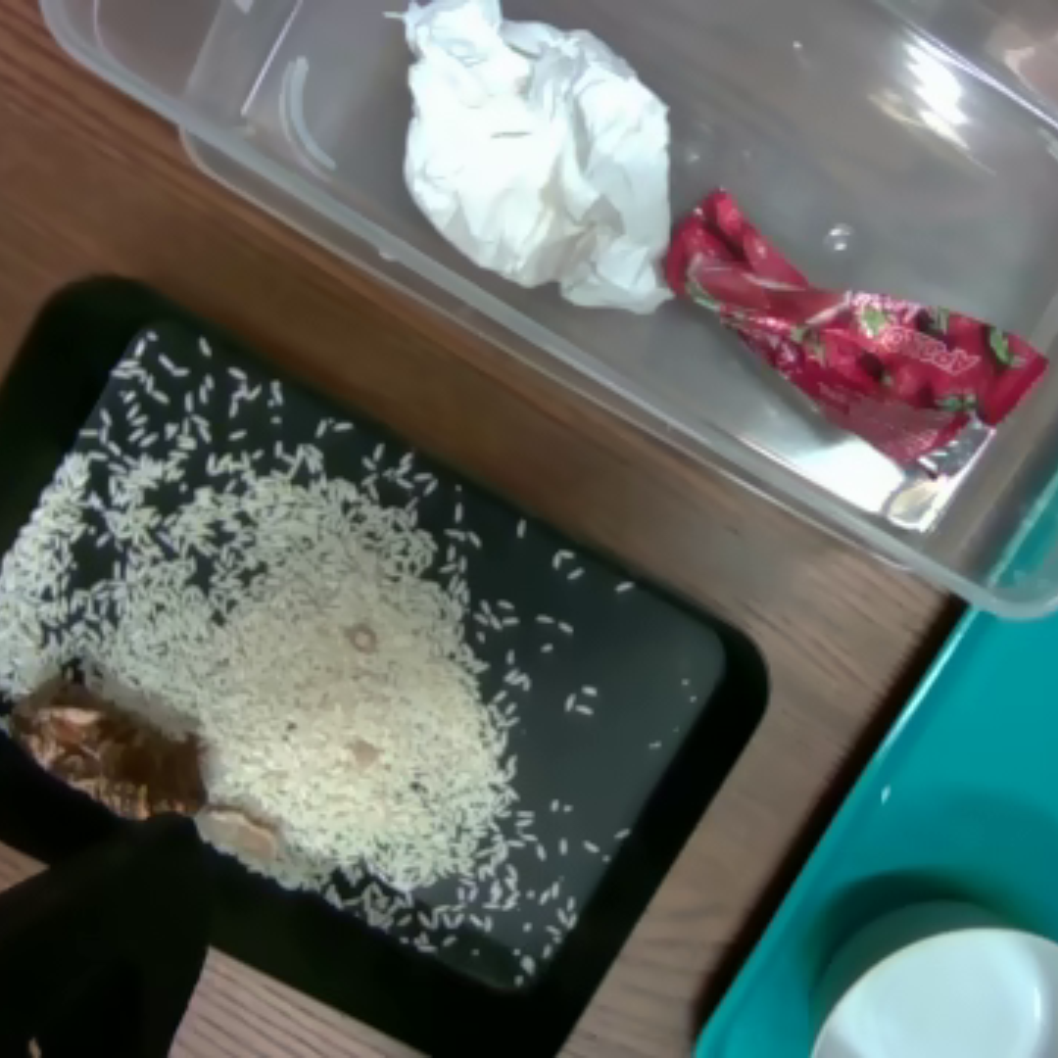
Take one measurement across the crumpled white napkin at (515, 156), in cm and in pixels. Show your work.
Real size: about 8.6 cm
Edges: (403, 159), (668, 154)
Size in the image = sqrt((668 - 403)^2 + (159 - 154)^2) = 265 px
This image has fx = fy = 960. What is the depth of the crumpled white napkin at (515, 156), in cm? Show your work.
Distance = focal length * real size / size in the image = 960 * 8.6 / 265 = 31.2 cm
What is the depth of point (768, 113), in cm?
34.6
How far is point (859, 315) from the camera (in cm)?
31.4
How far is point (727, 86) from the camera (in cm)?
34.4
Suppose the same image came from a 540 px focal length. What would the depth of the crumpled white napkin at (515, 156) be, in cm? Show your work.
Distance = focal length * real size / size in the image = 540 * 8.6 / 265 = 17.5 cm
